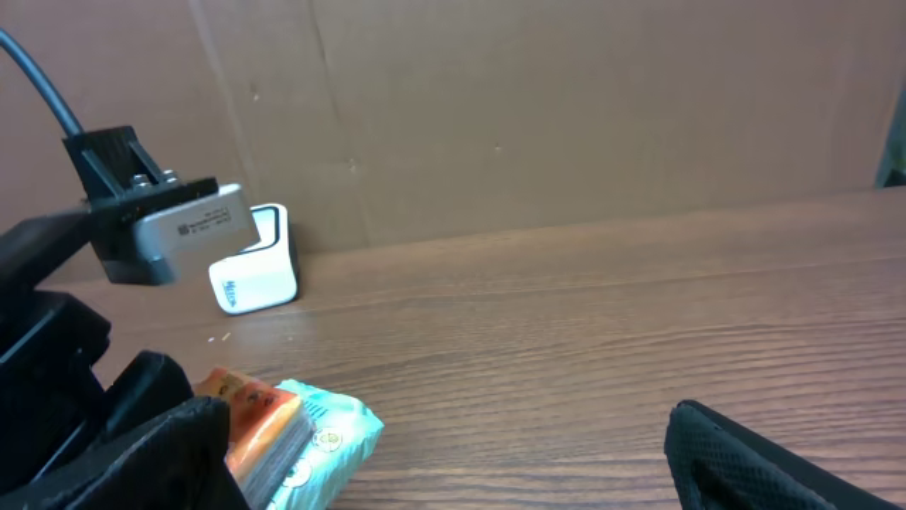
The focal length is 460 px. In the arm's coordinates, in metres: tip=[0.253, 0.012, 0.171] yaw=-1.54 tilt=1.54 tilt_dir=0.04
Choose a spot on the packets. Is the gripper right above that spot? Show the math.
Packets: at (242, 404)
Spot straight below the gripper: below the picture
Offset right in the picture ≈ -0.094 m
Offset up in the picture ≈ 0.070 m
Picture right, in the arm's axes = (cos(yaw), sin(yaw)) = (cos(-1.54), sin(-1.54)) = (0.031, -1.000)
Picture up, in the arm's axes = (-sin(yaw), cos(yaw)) = (1.000, 0.031)
Move = offset right × picture right + offset up × picture up = -0.094 × (0.031, -1.000) + 0.070 × (1.000, 0.031) = (0.067, 0.096) m
Target = tip + move = (0.253, 0.012) + (0.067, 0.096) = (0.320, 0.108) m
Distance to move = √(0.067² + 0.096²) = 0.117 m
Lined up (within 0.02 m)? 0.117 ≥ 0.02, so no
